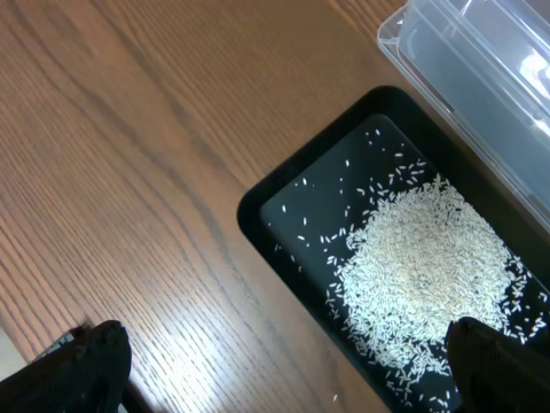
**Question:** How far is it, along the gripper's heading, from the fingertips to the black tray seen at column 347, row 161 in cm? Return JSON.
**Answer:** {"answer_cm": 26.6}

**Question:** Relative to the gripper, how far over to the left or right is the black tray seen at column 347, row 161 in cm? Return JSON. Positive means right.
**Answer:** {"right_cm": 5.9}

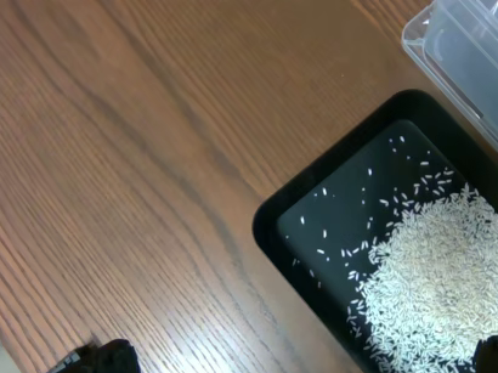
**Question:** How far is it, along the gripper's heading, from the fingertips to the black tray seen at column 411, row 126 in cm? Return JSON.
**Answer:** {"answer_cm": 28.7}

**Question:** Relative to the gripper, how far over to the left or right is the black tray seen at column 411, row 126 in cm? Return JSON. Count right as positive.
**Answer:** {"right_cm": 9.7}

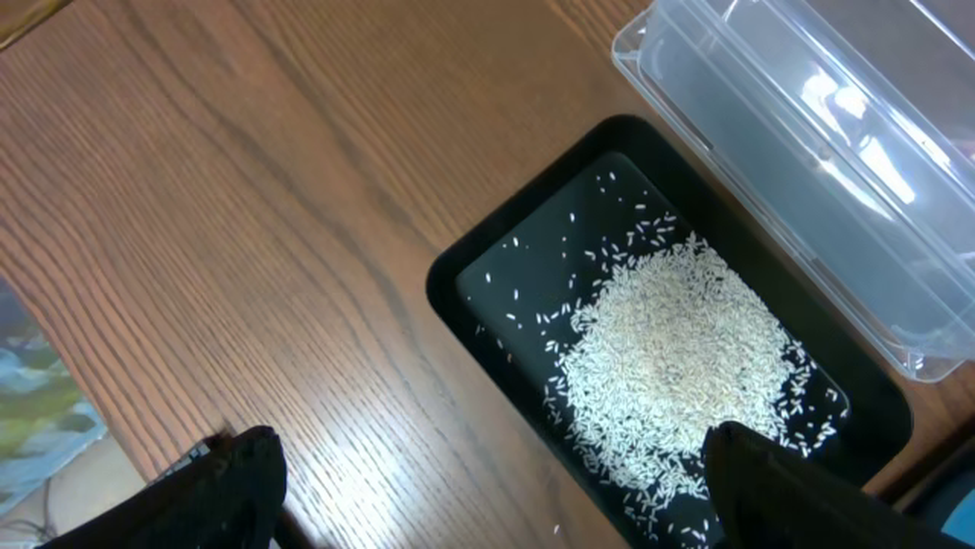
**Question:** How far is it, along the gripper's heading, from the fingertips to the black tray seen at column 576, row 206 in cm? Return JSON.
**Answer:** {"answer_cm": 27.1}

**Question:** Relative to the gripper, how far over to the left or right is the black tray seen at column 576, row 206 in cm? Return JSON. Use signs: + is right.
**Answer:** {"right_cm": 6.1}

